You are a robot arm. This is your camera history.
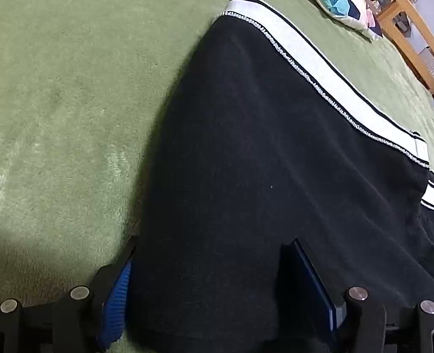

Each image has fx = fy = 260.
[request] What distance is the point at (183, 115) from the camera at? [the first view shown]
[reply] 13 centimeters
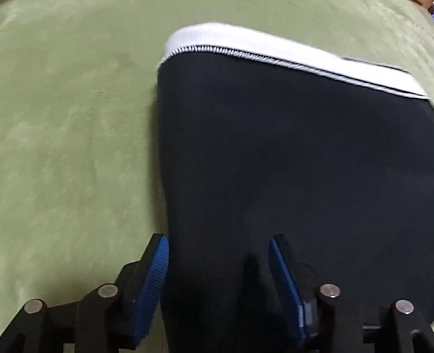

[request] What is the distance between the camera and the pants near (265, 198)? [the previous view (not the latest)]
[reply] 12 centimeters
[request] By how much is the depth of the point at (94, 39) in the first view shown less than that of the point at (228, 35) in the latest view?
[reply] 5 centimeters
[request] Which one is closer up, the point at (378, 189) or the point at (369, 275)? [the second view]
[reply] the point at (369, 275)
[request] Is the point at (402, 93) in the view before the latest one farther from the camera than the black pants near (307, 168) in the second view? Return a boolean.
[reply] true
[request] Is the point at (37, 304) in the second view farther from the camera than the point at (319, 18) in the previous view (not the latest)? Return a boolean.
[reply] false
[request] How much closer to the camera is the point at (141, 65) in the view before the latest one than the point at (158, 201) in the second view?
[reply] 4 centimeters
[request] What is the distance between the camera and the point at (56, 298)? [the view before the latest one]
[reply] 8 centimeters
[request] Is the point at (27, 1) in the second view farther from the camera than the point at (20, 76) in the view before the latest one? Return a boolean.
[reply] true
